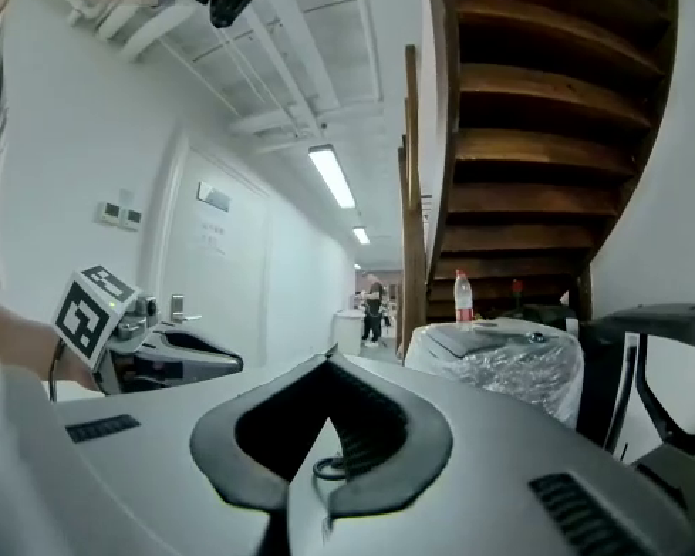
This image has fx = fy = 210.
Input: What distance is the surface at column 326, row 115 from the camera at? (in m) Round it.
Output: ~1.12 m.
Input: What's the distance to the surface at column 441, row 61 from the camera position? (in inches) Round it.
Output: ~20 in.
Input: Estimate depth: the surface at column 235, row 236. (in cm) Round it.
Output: ~141 cm.
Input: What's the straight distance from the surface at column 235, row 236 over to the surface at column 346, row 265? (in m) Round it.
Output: ~3.08 m.
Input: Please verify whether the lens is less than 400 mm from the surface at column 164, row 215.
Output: No.
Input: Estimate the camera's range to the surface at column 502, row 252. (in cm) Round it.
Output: ~123 cm.
